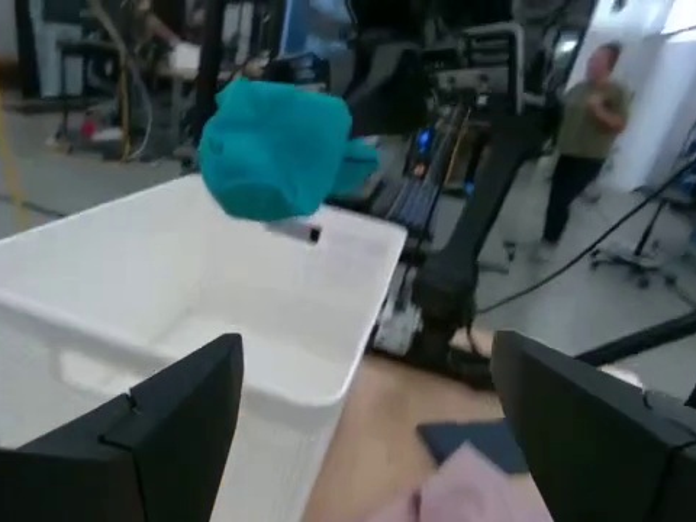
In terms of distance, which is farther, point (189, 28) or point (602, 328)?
point (189, 28)

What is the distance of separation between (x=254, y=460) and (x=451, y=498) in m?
0.23

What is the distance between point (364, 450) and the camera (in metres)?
0.54

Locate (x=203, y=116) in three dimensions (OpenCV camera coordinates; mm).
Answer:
(-338, -337, 1080)

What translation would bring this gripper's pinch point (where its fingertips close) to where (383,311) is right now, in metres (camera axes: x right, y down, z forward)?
(0.056, 0.066, 0.700)

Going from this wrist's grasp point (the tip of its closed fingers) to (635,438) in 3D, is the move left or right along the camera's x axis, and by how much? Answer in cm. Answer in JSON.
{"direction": "right", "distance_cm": 3.6}

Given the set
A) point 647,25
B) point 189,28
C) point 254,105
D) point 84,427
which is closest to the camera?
point 84,427

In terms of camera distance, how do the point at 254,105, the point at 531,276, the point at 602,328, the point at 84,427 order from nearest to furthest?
the point at 84,427 → the point at 254,105 → the point at 602,328 → the point at 531,276

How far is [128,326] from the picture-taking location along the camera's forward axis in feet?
1.75

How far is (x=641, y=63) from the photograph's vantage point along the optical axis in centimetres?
515.1

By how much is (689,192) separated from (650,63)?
4.878 ft

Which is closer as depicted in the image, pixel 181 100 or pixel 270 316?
pixel 270 316

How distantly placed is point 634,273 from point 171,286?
4.75 m

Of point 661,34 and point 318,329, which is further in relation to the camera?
point 661,34

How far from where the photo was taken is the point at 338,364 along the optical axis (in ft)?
2.15

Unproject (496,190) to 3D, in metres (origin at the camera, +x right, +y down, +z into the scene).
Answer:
(0.202, -0.096, 0.656)

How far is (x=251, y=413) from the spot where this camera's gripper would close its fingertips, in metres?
0.19

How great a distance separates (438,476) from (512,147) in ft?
1.40

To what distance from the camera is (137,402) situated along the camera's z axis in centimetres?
6.9

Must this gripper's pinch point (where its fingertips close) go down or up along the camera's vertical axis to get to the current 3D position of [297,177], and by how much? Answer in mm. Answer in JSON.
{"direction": "up", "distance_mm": 62}

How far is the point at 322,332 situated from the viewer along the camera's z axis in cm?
65.2

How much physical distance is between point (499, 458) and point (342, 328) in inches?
9.77

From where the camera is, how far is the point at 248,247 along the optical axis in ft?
2.10

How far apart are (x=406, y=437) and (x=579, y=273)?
4026mm

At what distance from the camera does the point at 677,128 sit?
16.938 feet

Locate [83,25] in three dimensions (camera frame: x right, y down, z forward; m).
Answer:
(-2.420, -2.154, 4.137)

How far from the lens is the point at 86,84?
4658 millimetres
